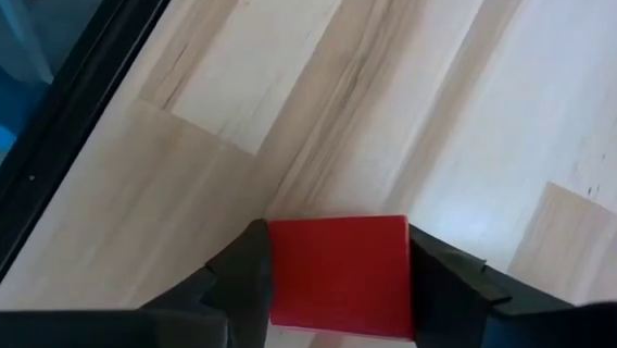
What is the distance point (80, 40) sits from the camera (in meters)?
0.107

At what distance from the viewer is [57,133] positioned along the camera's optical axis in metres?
0.104

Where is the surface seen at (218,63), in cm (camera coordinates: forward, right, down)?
(10.8, -2.8, -3.4)

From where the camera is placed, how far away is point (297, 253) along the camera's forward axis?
93mm

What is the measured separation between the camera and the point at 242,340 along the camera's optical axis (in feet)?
0.234

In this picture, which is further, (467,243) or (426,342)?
(467,243)

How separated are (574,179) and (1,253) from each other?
0.171 m

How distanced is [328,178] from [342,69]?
0.034 m

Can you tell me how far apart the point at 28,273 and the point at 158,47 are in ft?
0.257

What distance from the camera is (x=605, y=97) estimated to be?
0.353 feet

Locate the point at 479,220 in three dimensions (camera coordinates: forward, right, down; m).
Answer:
(0.104, 0.050, 0.014)

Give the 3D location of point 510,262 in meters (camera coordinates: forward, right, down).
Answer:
(0.103, 0.058, 0.026)

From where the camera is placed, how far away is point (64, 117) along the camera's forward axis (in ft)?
0.344

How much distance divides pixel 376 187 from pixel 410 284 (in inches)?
1.17

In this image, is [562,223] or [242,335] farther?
[562,223]

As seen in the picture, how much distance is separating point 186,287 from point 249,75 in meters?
0.066

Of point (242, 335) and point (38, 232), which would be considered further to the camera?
point (38, 232)

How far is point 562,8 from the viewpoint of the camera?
0.110 m

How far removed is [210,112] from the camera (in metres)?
0.106

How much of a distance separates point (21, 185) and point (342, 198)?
96 mm

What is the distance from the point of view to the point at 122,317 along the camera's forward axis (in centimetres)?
3.6
